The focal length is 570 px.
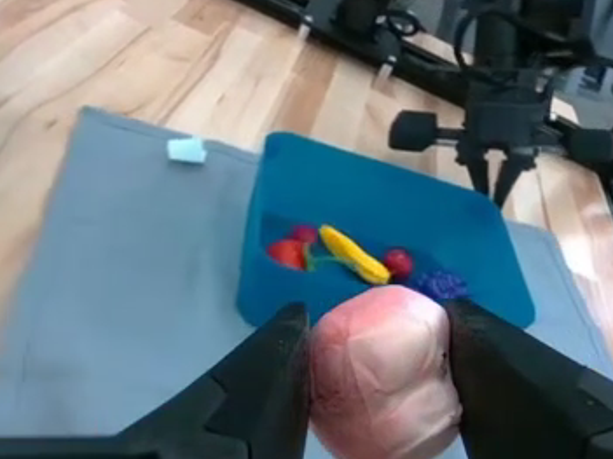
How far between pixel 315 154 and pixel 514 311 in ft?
0.567

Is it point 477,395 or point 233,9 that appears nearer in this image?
point 477,395

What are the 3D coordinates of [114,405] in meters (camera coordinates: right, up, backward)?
(-0.097, -0.089, -0.288)

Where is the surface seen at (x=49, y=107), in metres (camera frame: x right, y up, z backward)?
(-0.191, 0.091, -0.424)

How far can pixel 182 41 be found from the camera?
56.1 centimetres

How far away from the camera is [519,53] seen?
0.440 metres

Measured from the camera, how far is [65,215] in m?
0.359

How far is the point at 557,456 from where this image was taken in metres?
0.063

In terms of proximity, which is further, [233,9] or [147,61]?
[233,9]

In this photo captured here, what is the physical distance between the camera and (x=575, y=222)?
2.014 ft

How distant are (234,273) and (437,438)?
11.62 inches

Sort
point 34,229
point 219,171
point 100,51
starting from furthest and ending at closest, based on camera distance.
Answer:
1. point 100,51
2. point 219,171
3. point 34,229

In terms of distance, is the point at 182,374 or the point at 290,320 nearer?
the point at 290,320

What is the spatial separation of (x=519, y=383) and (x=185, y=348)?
275 millimetres

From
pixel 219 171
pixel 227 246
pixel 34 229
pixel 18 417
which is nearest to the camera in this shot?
pixel 18 417

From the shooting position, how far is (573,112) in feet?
2.631

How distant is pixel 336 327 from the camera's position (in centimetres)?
9.8

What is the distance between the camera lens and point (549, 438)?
0.065 m

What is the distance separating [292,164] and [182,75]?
18.0cm

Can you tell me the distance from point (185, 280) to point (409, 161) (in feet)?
0.968

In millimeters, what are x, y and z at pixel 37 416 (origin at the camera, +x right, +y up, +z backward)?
(-128, -89, -271)

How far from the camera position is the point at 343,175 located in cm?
41.6

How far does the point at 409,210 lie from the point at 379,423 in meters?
0.359
